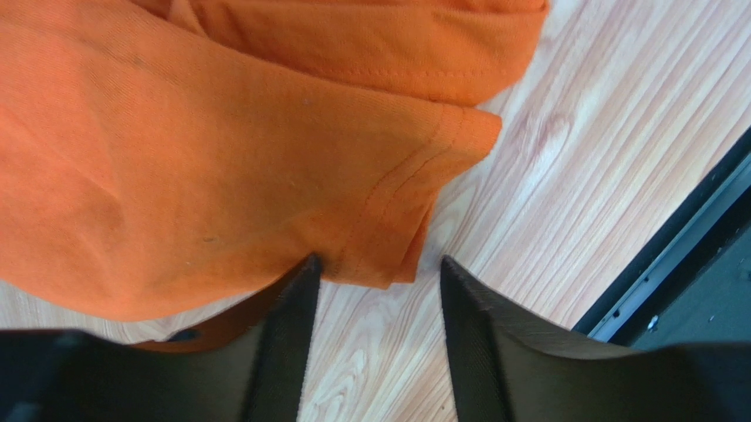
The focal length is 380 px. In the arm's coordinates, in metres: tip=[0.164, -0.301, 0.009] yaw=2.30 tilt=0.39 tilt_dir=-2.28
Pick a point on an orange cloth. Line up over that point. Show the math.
Orange cloth: at (241, 133)
Spot straight below the gripper: (379, 263)
Offset right in the picture: about -0.045 m
Offset up in the picture: about 0.051 m
Picture right, in the arm's axes = (cos(yaw), sin(yaw)) = (cos(2.30), sin(2.30)) = (-0.666, 0.746)
Picture up, in the arm's axes = (-sin(yaw), cos(yaw)) = (-0.746, -0.666)
Move = offset right * picture right + offset up * picture up = -0.045 * (-0.666, 0.746) + 0.051 * (-0.746, -0.666) = (-0.008, -0.068) m
New position = tip + move = (0.164, -0.301) + (-0.008, -0.068) = (0.156, -0.369) m
Length of the move = sqrt((-0.008)^2 + (-0.068)^2) = 0.068 m
Lined up already (within 0.02 m)? 0.068 >= 0.02, so no
